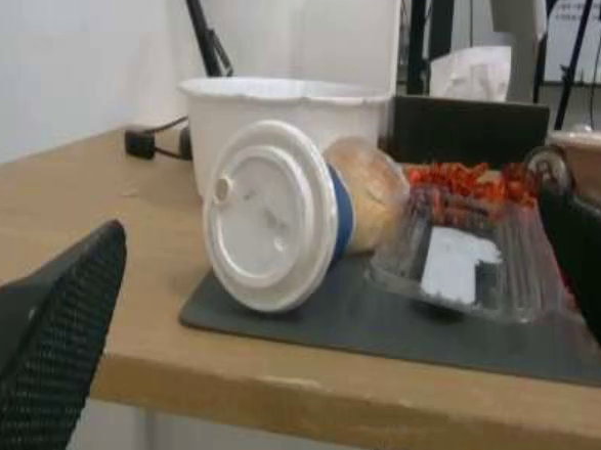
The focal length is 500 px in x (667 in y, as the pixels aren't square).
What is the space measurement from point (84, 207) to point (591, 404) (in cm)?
41.3

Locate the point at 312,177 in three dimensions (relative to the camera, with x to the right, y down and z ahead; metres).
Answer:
(0.007, -0.020, 0.281)

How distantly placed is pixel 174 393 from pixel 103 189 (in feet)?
1.07

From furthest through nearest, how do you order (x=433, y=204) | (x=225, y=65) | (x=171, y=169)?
(x=225, y=65)
(x=171, y=169)
(x=433, y=204)

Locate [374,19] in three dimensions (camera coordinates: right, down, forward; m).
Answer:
(0.116, -0.241, 0.771)

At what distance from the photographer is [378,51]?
30.79 inches

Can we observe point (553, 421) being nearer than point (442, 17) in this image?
Yes

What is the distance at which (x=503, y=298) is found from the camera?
0.31m

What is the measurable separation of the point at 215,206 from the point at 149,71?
65.5 cm

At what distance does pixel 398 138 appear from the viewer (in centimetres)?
73.6

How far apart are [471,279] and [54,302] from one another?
0.29 meters

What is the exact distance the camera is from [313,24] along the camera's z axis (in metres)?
0.79

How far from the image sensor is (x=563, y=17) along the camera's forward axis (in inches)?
93.08

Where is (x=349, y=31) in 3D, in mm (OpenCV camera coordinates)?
(78, -231, 782)

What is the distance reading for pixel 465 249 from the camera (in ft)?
1.23

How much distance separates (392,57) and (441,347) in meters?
0.57

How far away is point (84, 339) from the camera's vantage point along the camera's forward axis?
0.311ft

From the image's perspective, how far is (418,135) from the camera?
2.403 ft

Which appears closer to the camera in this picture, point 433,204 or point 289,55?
point 433,204

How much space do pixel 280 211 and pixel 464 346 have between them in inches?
4.53

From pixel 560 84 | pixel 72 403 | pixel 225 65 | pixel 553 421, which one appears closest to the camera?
pixel 72 403

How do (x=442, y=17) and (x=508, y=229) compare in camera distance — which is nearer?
(x=508, y=229)

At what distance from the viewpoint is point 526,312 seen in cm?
26.9
